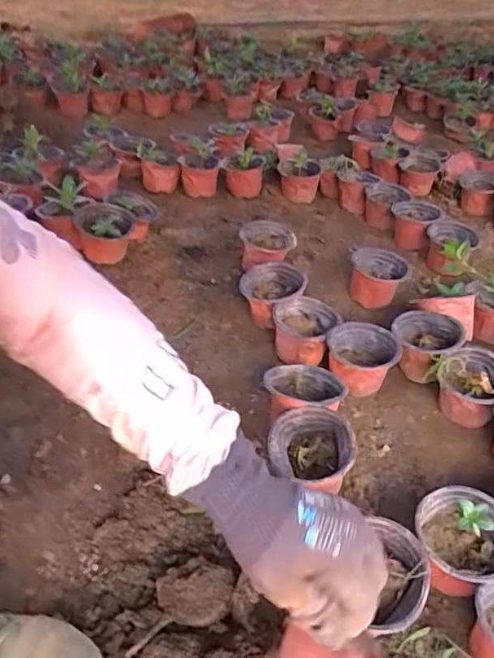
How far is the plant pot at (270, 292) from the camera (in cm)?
84.4
